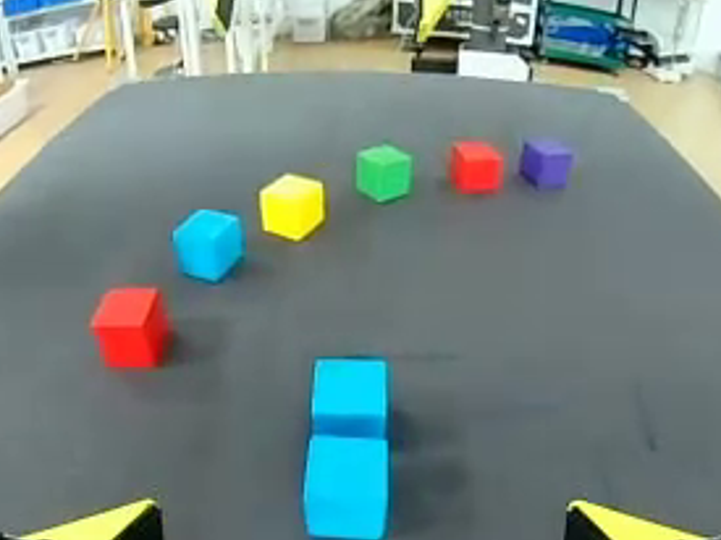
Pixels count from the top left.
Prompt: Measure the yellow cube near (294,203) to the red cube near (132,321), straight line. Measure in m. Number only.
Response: 0.137

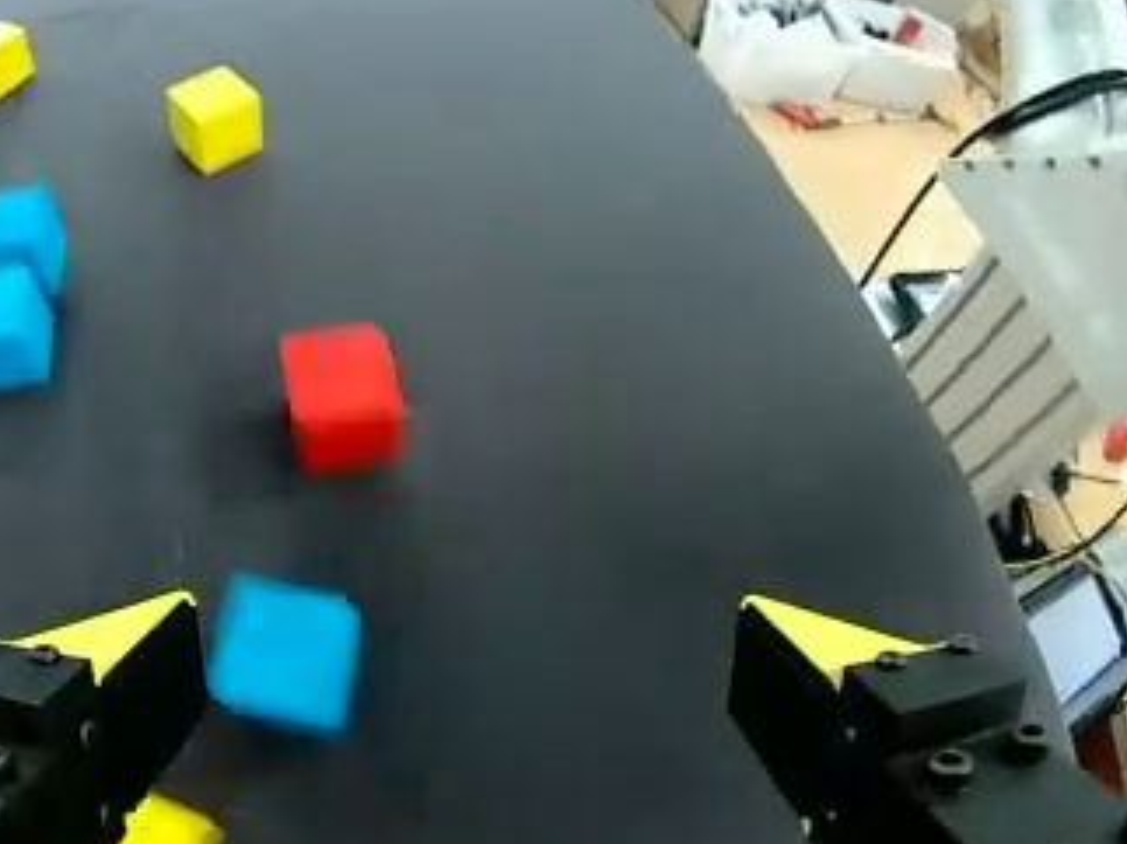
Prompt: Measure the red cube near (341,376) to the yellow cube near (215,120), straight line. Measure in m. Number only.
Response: 0.140

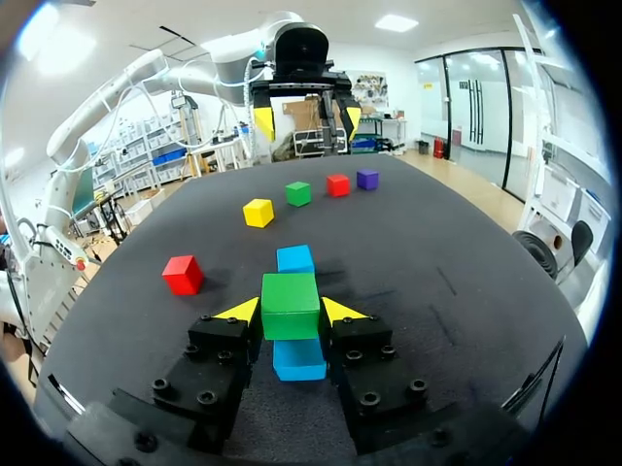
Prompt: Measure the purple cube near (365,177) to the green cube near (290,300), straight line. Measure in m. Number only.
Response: 0.309

